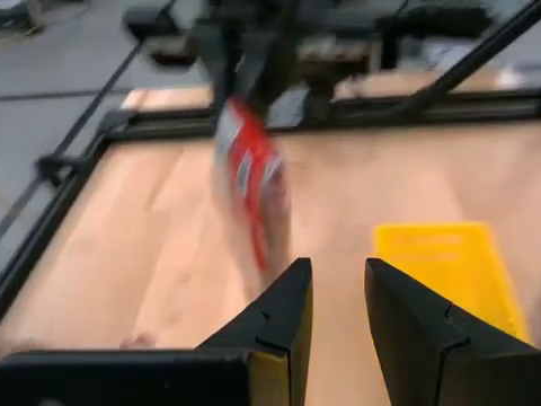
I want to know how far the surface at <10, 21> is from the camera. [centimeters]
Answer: 375.9 centimeters
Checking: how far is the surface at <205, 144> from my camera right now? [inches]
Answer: 23.9 inches
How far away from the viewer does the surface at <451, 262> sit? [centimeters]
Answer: 38.0 centimeters
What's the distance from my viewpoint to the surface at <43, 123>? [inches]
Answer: 99.2 inches
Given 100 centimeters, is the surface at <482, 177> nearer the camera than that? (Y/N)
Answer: Y
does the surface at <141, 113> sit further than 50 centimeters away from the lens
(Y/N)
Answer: Y
